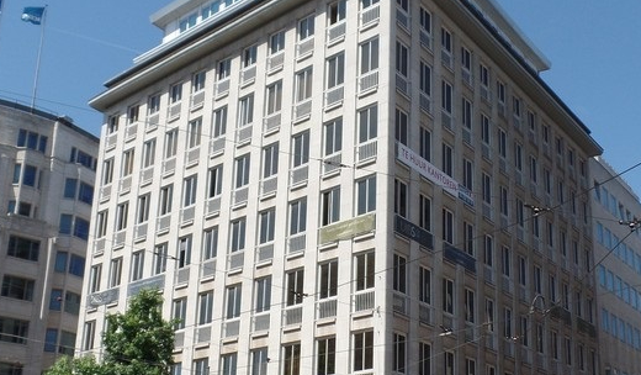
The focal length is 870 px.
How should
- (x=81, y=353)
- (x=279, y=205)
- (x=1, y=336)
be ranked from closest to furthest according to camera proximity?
1. (x=279, y=205)
2. (x=81, y=353)
3. (x=1, y=336)

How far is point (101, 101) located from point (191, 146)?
33.4 ft

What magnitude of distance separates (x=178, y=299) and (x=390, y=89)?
52.4 ft

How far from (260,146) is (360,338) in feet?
41.8

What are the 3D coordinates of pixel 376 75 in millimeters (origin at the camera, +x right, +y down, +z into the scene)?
(2557, -5017, 39723)

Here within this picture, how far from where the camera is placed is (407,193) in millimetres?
38448

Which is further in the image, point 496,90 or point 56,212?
point 56,212

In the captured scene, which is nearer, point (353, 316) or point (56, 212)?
point (353, 316)

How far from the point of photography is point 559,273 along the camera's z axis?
168ft

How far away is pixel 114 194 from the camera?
2076 inches

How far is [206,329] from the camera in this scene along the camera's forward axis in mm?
43292

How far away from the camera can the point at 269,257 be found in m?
41.4

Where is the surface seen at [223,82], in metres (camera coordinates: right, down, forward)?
(-5.21, -5.70, 48.39)

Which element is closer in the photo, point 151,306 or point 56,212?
point 151,306

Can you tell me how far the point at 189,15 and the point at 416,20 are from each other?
62.3 feet

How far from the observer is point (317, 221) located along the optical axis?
39.5 m

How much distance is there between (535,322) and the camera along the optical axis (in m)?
47.2

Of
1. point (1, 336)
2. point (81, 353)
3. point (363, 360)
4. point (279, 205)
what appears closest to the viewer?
point (363, 360)

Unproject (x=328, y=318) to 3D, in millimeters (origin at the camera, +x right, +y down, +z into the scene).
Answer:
(353, 5628, 37254)

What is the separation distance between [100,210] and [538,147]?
2661cm

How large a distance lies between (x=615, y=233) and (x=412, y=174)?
29.6 meters

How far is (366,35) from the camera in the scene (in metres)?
41.1

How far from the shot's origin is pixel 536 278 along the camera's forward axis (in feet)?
158
